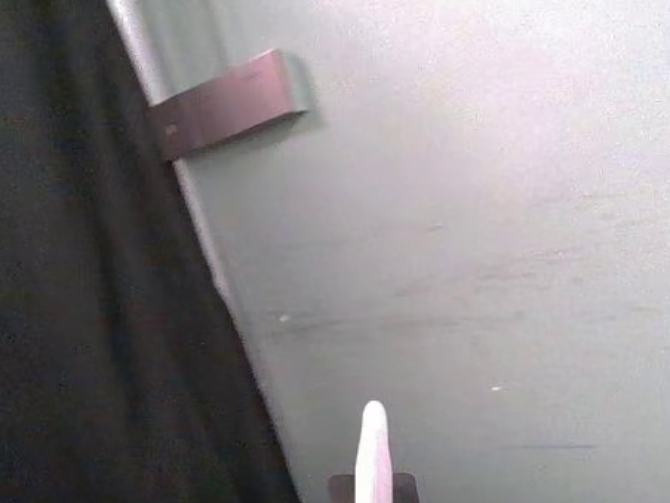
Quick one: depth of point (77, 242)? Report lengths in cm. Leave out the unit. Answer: 87.1
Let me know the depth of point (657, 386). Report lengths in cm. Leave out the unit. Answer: 69.8
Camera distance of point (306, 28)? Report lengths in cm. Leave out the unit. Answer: 79.6
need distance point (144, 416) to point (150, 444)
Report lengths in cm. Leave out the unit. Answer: 4.9
